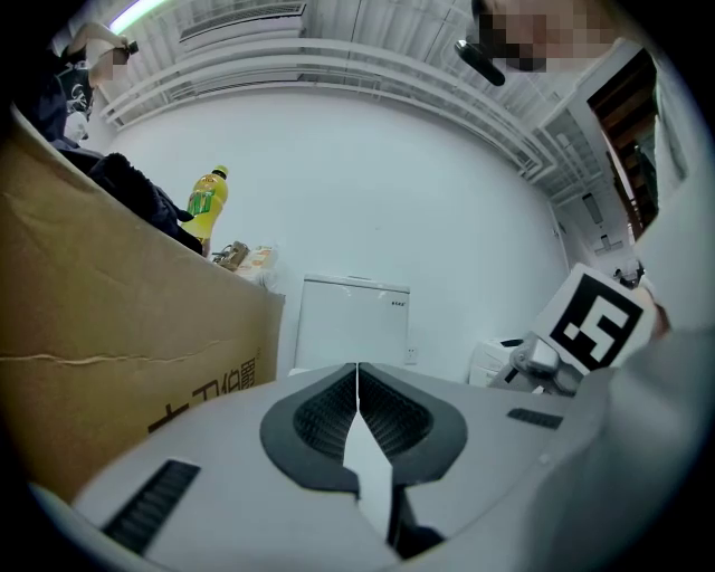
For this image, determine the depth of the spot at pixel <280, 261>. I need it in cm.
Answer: 71.1 cm
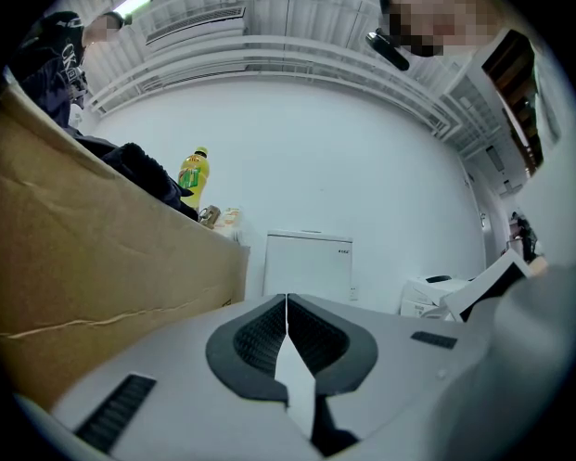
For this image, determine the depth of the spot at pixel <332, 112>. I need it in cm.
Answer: 103.8 cm
